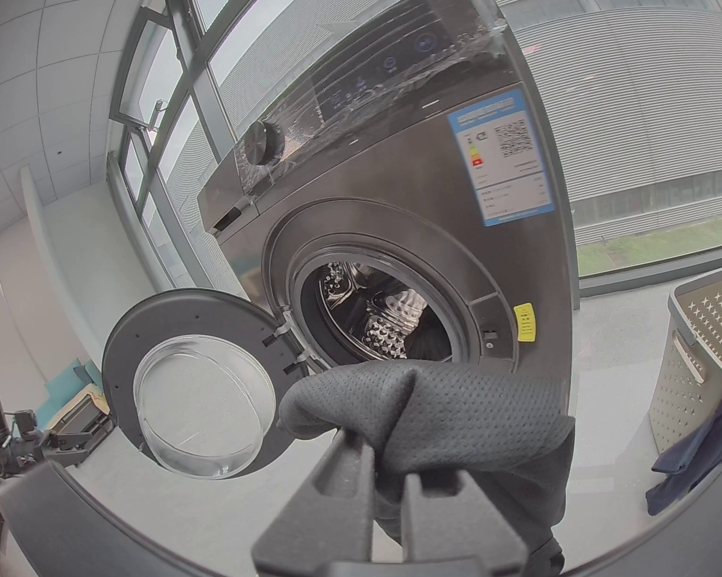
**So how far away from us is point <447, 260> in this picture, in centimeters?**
26.1

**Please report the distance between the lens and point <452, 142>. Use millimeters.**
186

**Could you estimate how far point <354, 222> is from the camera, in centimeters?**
29.8

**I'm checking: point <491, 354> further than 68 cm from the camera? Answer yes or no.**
No.

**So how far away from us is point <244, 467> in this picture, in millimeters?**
399

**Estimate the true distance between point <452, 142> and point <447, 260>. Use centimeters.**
12.5

